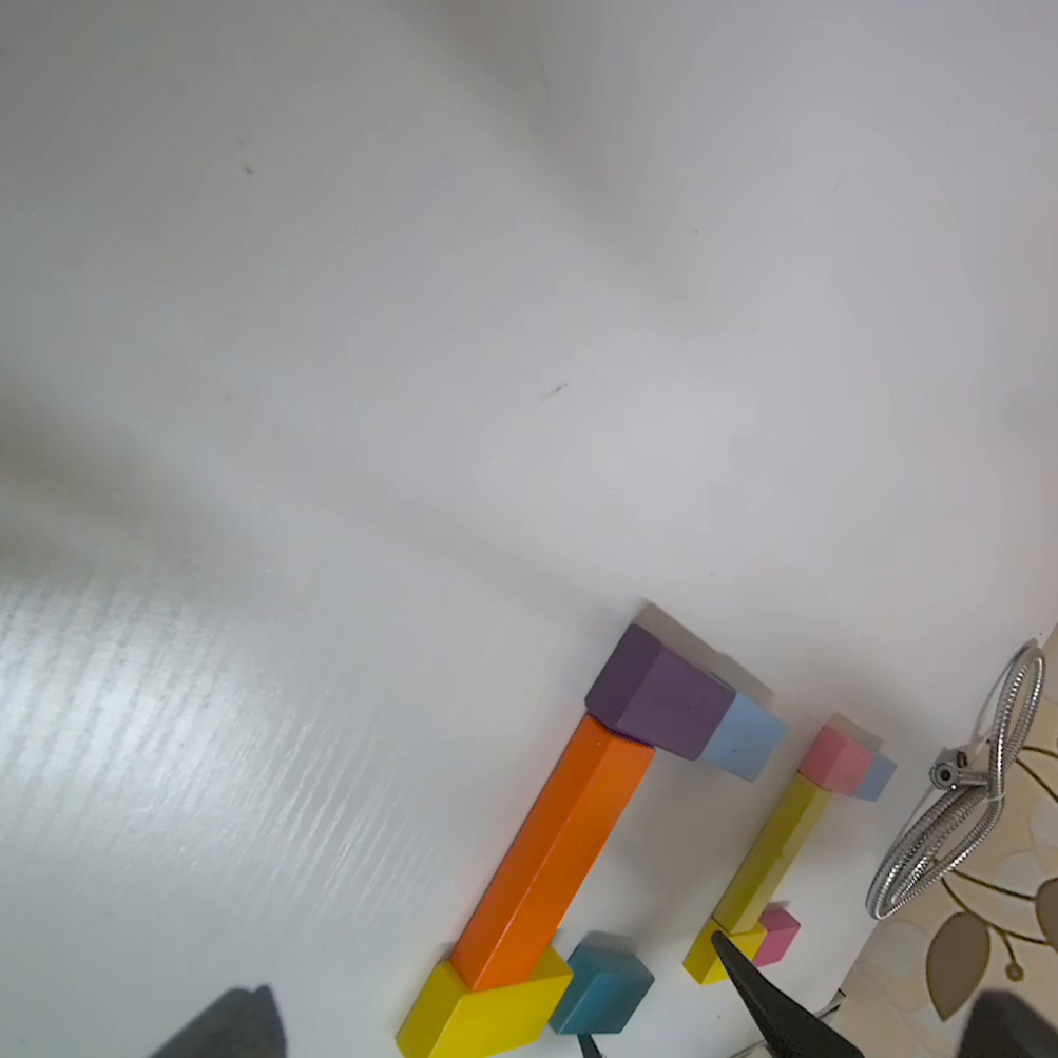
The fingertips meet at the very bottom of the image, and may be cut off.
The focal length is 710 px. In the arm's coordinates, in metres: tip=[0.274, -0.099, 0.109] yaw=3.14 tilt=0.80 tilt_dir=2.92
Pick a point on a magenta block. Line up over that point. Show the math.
Magenta block: pixel (778, 933)
Spot straight below the gripper: (301, 683)
Offset right in the image ≈ 0.213 m
Offset up in the image ≈ -0.309 m
Image right, in the arm's axes = (cos(yaw), sin(yaw)) = (cos(3.14), sin(3.14)) = (-1.000, 0.002)
Image up, in the arm's axes = (-sin(yaw), cos(yaw)) = (-0.002, -1.000)
Move = offset right × image right + offset up × image up = 0.213 × (-1.000, 0.002) + (-0.309) × (-0.002, -1.000) = (-0.212, 0.309) m
New position = tip + move = (0.274, -0.099) + (-0.212, 0.309) = (0.062, 0.210) m
Length of the move = √((-0.212)² + 0.309²) = 0.375 m
Lined up before moving (within 0.02 m)? 0.375 ≥ 0.02, so no
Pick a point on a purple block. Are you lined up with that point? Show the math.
Purple block: pixel (660, 687)
Spot straight below the gripper: (301, 683)
Offset right in the image ≈ 0.095 m
Offset up in the image ≈ -0.048 m
Image right, in the arm's axes = (cos(yaw), sin(yaw)) = (cos(3.14), sin(3.14)) = (-1.000, 0.002)
Image up, in the arm's axes = (-sin(yaw), cos(yaw)) = (-0.002, -1.000)
Move = offset right × image right + offset up × image up = 0.095 × (-1.000, 0.002) + (-0.048) × (-0.002, -1.000) = (-0.095, 0.048) m
New position = tip + move = (0.274, -0.099) + (-0.095, 0.048) = (0.179, -0.051) m
Length of the move = √((-0.095)² + 0.048²) = 0.106 m
Lined up (within 0.02 m)? 0.106 ≥ 0.02, so no
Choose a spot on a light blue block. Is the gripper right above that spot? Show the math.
Light blue block: pixel (747, 737)
Spot straight below the gripper: (301, 683)
Offset right in the image ≈ 0.147 m
Offset up in the image ≈ -0.104 m
Image right, in the arm's axes = (cos(yaw), sin(yaw)) = (cos(3.14), sin(3.14)) = (-1.000, 0.002)
Image up, in the arm's axes = (-sin(yaw), cos(yaw)) = (-0.002, -1.000)
Move = offset right × image right + offset up × image up = 0.147 × (-1.000, 0.002) + (-0.104) × (-0.002, -1.000) = (-0.147, 0.104) m
New position = tip + move = (0.274, -0.099) + (-0.147, 0.104) = (0.127, 0.005) m
Length of the move = √((-0.147)² + 0.104²) = 0.180 m
Lined up (within 0.02 m)? 0.180 ≥ 0.02, so no
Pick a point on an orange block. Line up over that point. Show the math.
Orange block: pixel (556, 852)
Spot straight below the gripper: (301, 683)
Offset right in the image ≈ 0.052 m
Offset up in the image ≈ -0.090 m
Image right, in the arm's axes = (cos(yaw), sin(yaw)) = (cos(3.14), sin(3.14)) = (-1.000, 0.002)
Image up, in the arm's axes = (-sin(yaw), cos(yaw)) = (-0.002, -1.000)
Move = offset right × image right + offset up × image up = 0.052 × (-1.000, 0.002) + (-0.090) × (-0.002, -1.000) = (-0.052, 0.090) m
New position = tip + move = (0.274, -0.099) + (-0.052, 0.090) = (0.222, -0.009) m
Length of the move = √((-0.052)² + 0.090²) = 0.104 m
Lined up before moving (within 0.02 m)? 0.104 ≥ 0.02, so no
